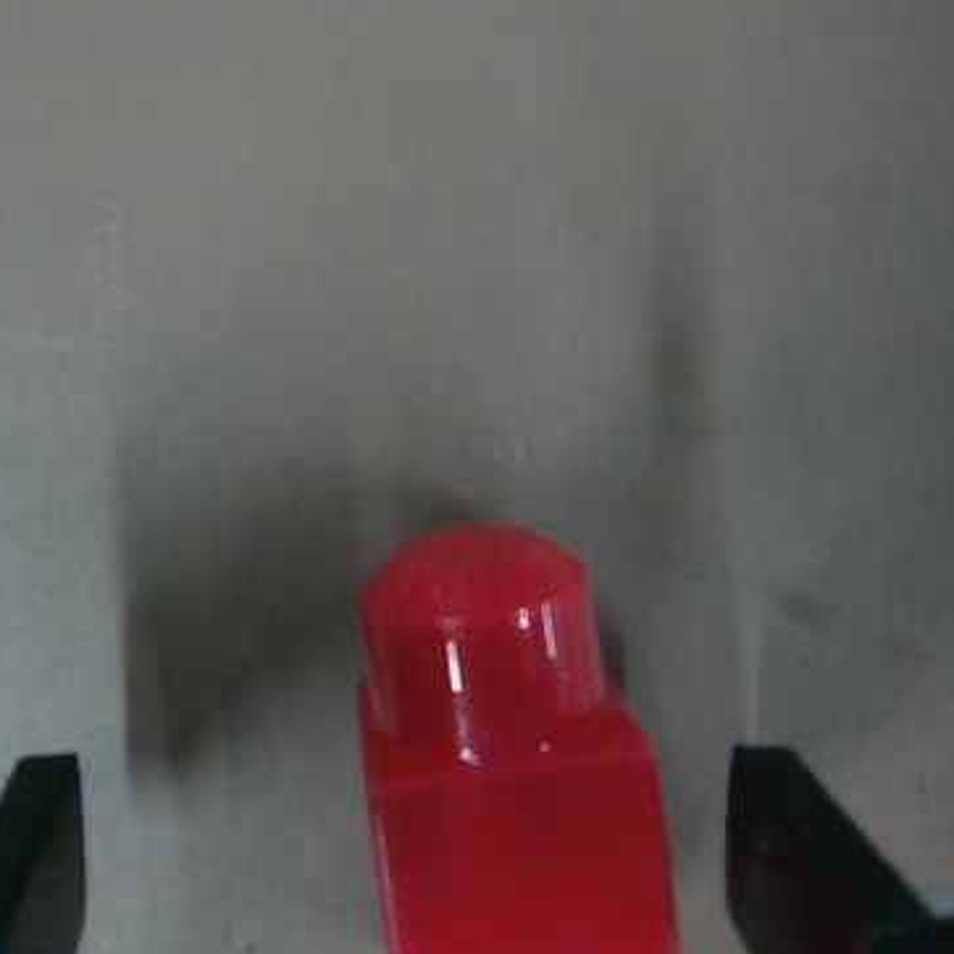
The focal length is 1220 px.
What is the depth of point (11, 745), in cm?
16.3
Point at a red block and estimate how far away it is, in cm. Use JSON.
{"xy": [524, 865], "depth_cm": 13.0}
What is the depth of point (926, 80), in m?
0.15
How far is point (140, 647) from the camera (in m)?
0.16
